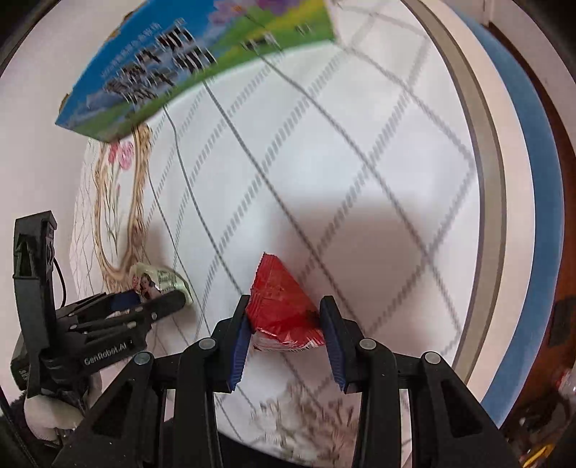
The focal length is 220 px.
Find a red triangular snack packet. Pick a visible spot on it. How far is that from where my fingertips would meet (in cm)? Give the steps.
Where the fingertips would meet: at (286, 305), depth ≈ 12.9 cm
Red triangular snack packet: at (283, 306), depth ≈ 10.3 cm
Ahead = object depth − fingertip depth = 10.3 − 12.9 = -2.6 cm
Right of the fingertips ≈ -0.2 cm
Down from the fingertips ≈ -0.7 cm
Distance = √(ahead² + right² + down²) = √((-2.6)² + (-0.2)² + (-0.7)²) = 2.7 cm
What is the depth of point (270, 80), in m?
0.134
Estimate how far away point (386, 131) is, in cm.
10.6
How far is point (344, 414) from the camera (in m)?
0.130
